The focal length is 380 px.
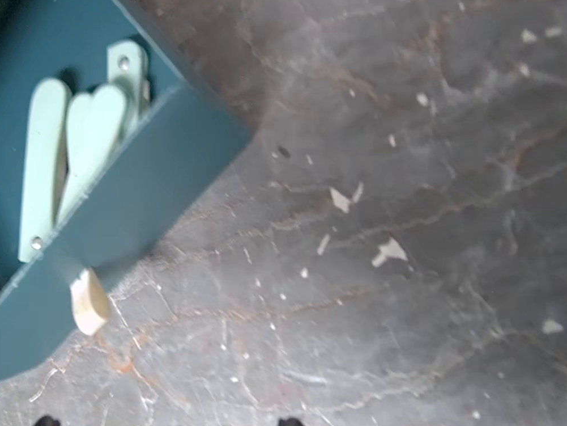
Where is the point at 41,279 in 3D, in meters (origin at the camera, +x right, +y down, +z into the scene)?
(-0.093, 0.024, 0.128)

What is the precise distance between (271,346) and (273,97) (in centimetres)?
9.8

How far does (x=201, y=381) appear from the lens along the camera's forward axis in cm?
17.0

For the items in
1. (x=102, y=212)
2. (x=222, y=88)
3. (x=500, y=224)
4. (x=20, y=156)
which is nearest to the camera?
(x=102, y=212)

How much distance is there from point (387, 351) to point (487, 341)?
29 millimetres

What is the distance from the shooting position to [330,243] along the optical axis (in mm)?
159

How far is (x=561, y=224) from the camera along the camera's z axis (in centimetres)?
14.3

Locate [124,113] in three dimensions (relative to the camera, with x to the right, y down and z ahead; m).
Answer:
(-0.076, -0.045, 0.171)

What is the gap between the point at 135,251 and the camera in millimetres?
170

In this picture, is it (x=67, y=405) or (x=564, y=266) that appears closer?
(x=564, y=266)

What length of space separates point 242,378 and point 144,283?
0.209ft

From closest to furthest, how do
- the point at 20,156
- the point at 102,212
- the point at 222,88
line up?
the point at 102,212 → the point at 222,88 → the point at 20,156

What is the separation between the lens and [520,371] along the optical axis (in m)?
0.142

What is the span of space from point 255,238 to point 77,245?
0.074m

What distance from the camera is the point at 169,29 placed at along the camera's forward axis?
0.615 feet

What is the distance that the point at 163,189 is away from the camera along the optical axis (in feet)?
0.475

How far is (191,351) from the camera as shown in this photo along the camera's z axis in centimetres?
17.2

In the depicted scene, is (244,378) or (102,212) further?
(244,378)

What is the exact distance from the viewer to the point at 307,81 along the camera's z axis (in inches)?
6.55

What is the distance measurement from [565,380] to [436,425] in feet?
0.122

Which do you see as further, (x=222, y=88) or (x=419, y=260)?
(x=222, y=88)

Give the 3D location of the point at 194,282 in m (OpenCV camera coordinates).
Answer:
(-0.042, 0.030, 0.174)

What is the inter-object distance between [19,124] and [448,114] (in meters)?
0.228
